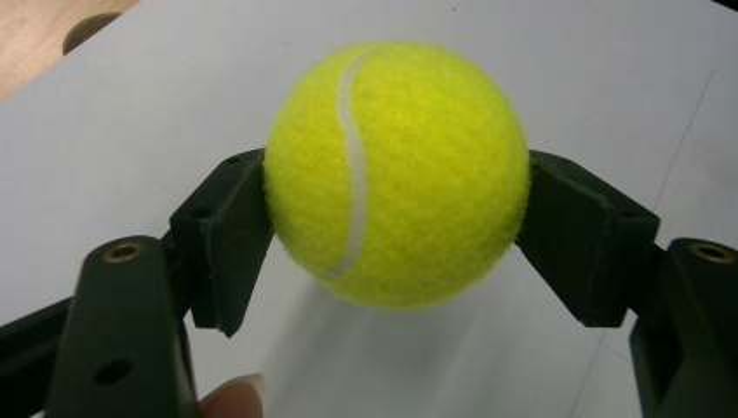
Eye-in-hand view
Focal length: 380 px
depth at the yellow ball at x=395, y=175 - 8.1 centimeters.
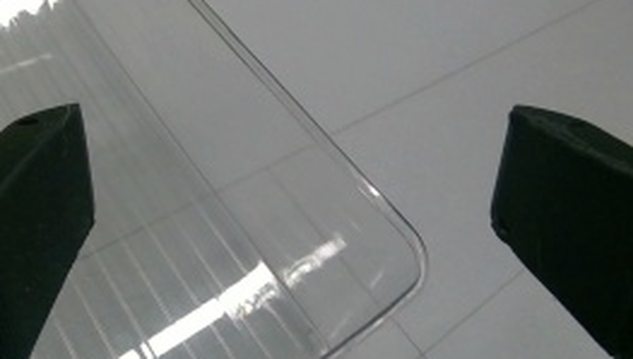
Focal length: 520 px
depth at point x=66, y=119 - 8.8 centimeters.
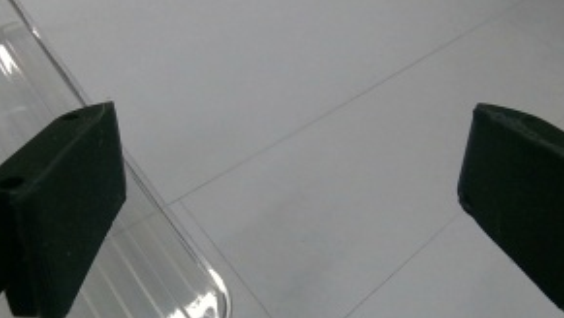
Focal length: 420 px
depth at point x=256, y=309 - 17.7 centimeters.
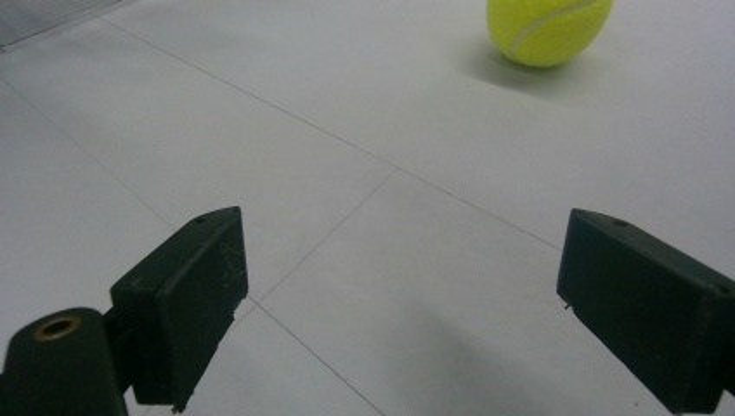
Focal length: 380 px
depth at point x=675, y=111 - 20.4 centimeters.
